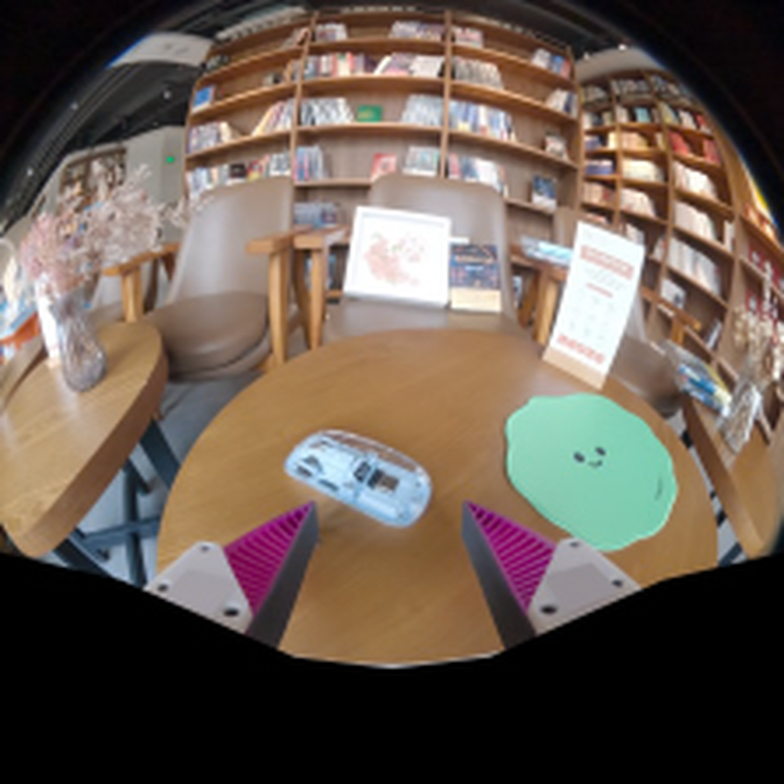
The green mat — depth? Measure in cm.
~25.4 cm.

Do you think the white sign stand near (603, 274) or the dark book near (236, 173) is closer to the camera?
The white sign stand.

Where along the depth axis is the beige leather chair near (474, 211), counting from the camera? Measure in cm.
~84.7 cm.

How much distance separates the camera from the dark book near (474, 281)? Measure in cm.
~84.0 cm.

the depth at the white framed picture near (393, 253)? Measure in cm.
~83.8 cm.

